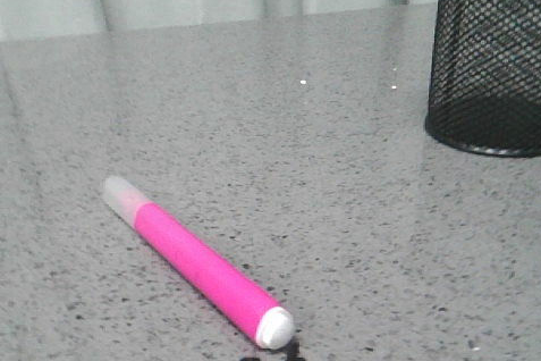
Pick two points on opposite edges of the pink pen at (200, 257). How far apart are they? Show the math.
Actual span ≈ 1.5 cm
Endpoints: (184, 275), (210, 247)
Span in pixels = √((210 − 184)² + (275 − 247)²) = 38 px
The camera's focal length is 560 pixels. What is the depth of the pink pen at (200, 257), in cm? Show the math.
Depth = focal length × actual span ÷ span in pixels = 560 × 1.5 ÷ 38 = 22.1 cm
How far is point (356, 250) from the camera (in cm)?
23.2
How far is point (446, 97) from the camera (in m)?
0.296
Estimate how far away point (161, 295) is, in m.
0.216
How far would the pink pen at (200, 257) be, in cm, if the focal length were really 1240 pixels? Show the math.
Depth = focal length × actual span ÷ span in pixels = 1240 × 1.5 ÷ 38 = 48.9 cm
